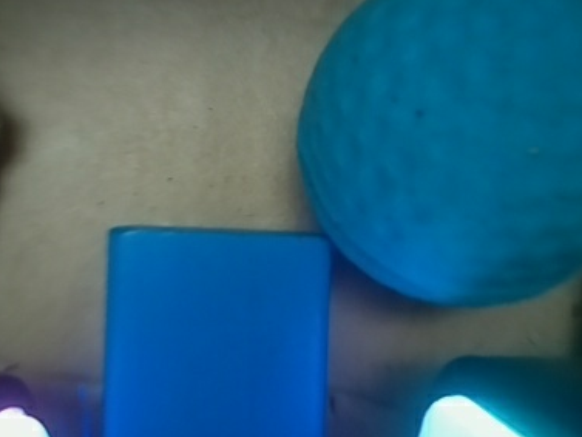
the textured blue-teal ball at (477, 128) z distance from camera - 5 centimeters
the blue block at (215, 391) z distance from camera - 6 centimeters
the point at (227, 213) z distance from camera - 8 centimeters
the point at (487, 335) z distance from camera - 9 centimeters
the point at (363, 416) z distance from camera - 8 centimeters
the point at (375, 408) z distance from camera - 8 centimeters
